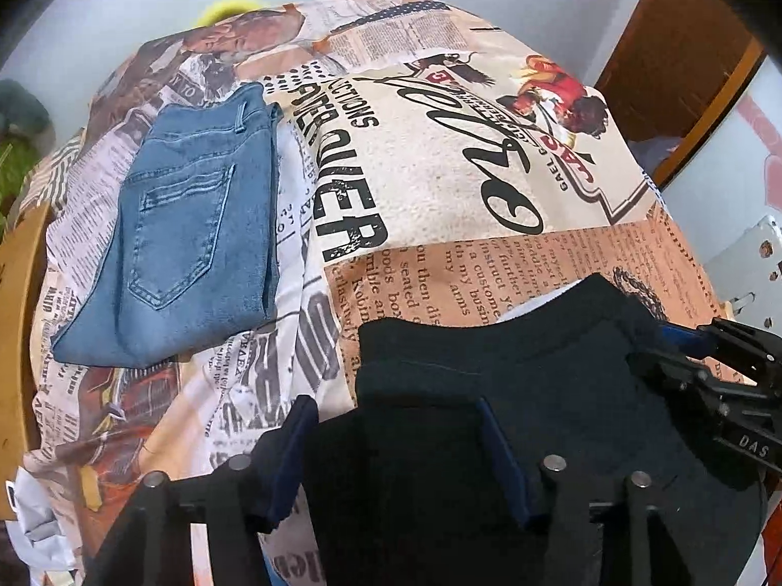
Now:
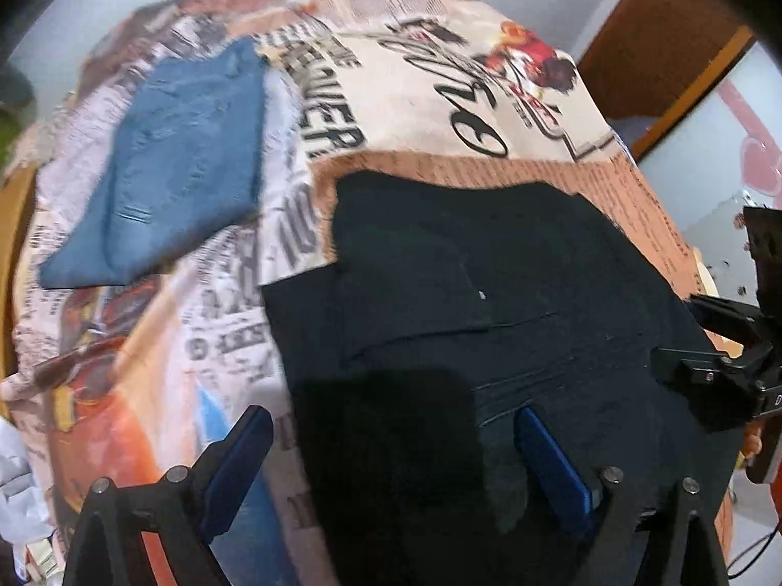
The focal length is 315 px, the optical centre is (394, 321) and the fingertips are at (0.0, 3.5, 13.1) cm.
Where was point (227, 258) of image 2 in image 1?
[245, 365]
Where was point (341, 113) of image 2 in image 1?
[358, 195]
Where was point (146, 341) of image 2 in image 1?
[168, 440]
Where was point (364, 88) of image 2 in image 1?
[383, 158]
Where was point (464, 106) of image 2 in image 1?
[496, 173]
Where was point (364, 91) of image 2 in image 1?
[384, 162]
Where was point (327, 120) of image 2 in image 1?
[344, 205]
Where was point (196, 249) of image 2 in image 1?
[211, 350]
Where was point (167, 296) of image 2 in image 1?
[185, 401]
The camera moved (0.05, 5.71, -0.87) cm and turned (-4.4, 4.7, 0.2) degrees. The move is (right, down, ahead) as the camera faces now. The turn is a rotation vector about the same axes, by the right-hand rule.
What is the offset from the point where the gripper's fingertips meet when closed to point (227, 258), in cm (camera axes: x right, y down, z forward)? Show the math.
Same point in image 1: (245, 365)
Lens distortion: too large to triangulate
Depth ≈ 18.3 cm
Right of the camera ≈ -11.0 cm
Down from the camera ≈ -4.1 cm
Offset = (right, down, depth) − fingertips = (-11.0, -4.1, 18.3) − (0.0, 3.5, 13.1) = (-11.0, -7.6, 5.2) cm
Is that point where the fingertips would close? no
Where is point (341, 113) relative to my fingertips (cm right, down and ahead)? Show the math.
Same point in image 1: (358, 195)
Lens distortion: too large to triangulate
Depth ≈ 19.5 cm
Right of the camera ≈ -4.0 cm
Down from the camera ≈ -15.5 cm
Offset = (right, down, depth) − fingertips = (-4.0, -15.5, 19.5) − (0.0, 3.5, 13.1) = (-4.0, -19.0, 6.4) cm
Is that point where the fingertips would close? no
